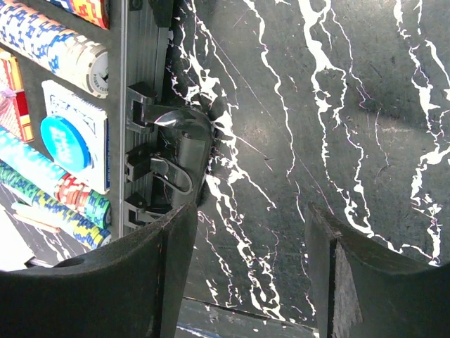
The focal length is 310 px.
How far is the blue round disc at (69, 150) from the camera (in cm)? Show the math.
Physical size: about 4.9 cm
Edge pixels: (47, 117), (82, 169)
Apparent size = sqrt((82 - 47)^2 + (169 - 117)^2) = 63 px
Distance = focal length * physical size / apparent size = 310 * 4.9 / 63 = 24.1 cm
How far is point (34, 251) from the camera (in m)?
0.647
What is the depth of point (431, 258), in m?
0.231
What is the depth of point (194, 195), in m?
0.298
